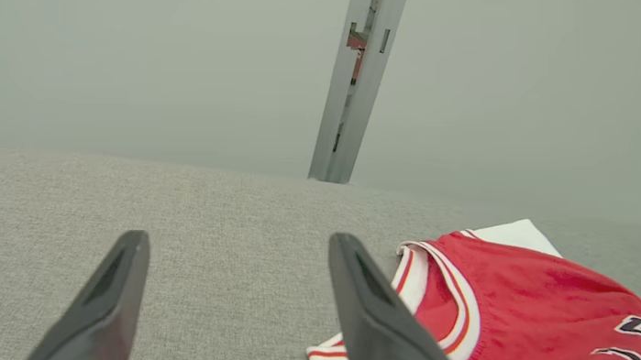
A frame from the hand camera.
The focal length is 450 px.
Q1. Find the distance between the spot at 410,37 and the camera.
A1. That's 75.0 centimeters.

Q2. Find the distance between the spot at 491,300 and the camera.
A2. That's 32.2 centimeters.

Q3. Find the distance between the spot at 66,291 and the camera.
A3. That's 24.2 centimeters.

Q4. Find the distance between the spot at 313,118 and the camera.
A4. That's 77.7 centimeters.

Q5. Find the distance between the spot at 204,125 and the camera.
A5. That's 74.3 centimeters.

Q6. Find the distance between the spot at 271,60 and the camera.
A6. That's 72.1 centimeters.

